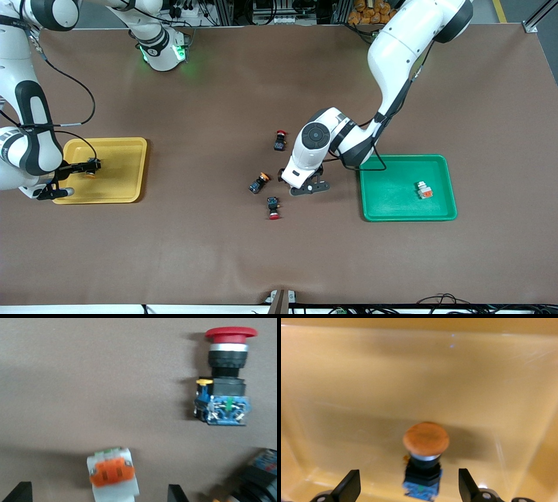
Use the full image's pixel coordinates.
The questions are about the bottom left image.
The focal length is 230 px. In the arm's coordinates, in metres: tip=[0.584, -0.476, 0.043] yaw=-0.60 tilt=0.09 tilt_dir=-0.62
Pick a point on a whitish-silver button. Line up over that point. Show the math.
Whitish-silver button: at (113, 485)
Spot straight below the gripper: (99, 486)
Offset right in the image ≈ 0.011 m
Offset up in the image ≈ 0.002 m
Image right, in the arm's axes = (cos(yaw), sin(yaw)) = (cos(-0.60), sin(-0.60)) = (0.825, -0.565)
Image up, in the arm's axes = (-sin(yaw), cos(yaw)) = (0.565, 0.825)
Move = offset right · image right + offset up · image up = 0.011 · (0.825, -0.565) + 0.002 · (0.565, 0.825) = (0.010, -0.005) m
Goal = tip + move = (0.584, -0.476) + (0.010, -0.005) = (0.594, -0.481) m
Length of the move = √(0.010² + (-0.005)²) = 0.011 m
Lined up before moving (within 0.02 m)? 0.011 < 0.02, so yes
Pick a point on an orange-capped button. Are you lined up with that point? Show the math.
Orange-capped button: at (256, 500)
Spot straight below the gripper: (99, 486)
Offset right in the image ≈ 0.133 m
Offset up in the image ≈ -0.019 m
Image right, in the arm's axes = (cos(yaw), sin(yaw)) = (cos(-0.60), sin(-0.60)) = (0.825, -0.565)
Image up, in the arm's axes = (-sin(yaw), cos(yaw)) = (0.565, 0.825)
Move = offset right · image right + offset up · image up = 0.133 · (0.825, -0.565) + (-0.019) · (0.565, 0.825) = (0.099, -0.091) m
Goal = tip + move = (0.584, -0.476) + (0.099, -0.091) = (0.683, -0.567) m
Length of the move = √(0.099² + (-0.091)²) = 0.134 m
Lined up (within 0.02 m)? 0.134 ≥ 0.02, so no
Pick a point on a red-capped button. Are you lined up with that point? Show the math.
Red-capped button: at (224, 378)
Spot straight below the gripper: (99, 486)
Offset right in the image ≈ 0.101 m
Offset up in the image ≈ 0.085 m
Image right, in the arm's axes = (cos(yaw), sin(yaw)) = (cos(-0.60), sin(-0.60)) = (0.825, -0.565)
Image up, in the arm's axes = (-sin(yaw), cos(yaw)) = (0.565, 0.825)
Move = offset right · image right + offset up · image up = 0.101 · (0.825, -0.565) + 0.085 · (0.565, 0.825) = (0.131, 0.013) m
Goal = tip + move = (0.584, -0.476) + (0.131, 0.013) = (0.715, -0.463) m
Length of the move = √(0.131² + 0.013²) = 0.132 m
Lined up (within 0.02 m)? 0.132 ≥ 0.02, so no
